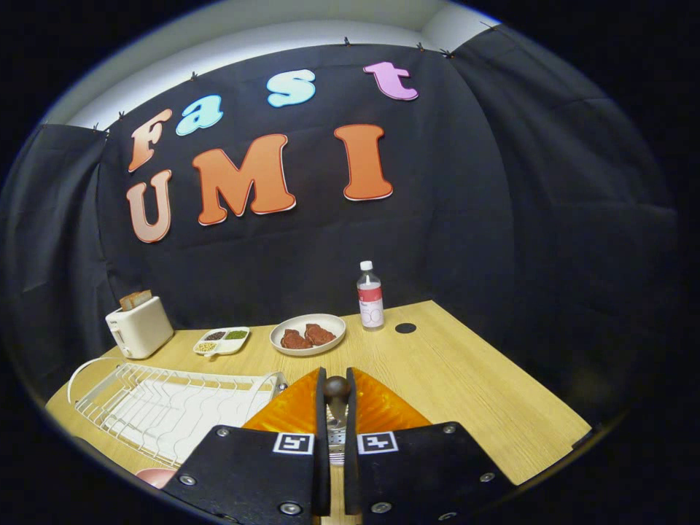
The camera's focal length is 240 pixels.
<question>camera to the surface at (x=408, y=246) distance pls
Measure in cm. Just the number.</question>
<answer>71.4</answer>
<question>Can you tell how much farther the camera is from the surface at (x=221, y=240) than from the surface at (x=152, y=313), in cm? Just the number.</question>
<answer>18.4</answer>
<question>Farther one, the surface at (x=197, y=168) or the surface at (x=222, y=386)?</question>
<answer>surface at (x=197, y=168)</answer>
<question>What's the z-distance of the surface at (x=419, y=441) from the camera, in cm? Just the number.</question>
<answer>5.5</answer>
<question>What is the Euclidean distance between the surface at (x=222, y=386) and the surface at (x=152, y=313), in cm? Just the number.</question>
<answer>38.6</answer>
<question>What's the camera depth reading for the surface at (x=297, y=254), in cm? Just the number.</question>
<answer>69.9</answer>
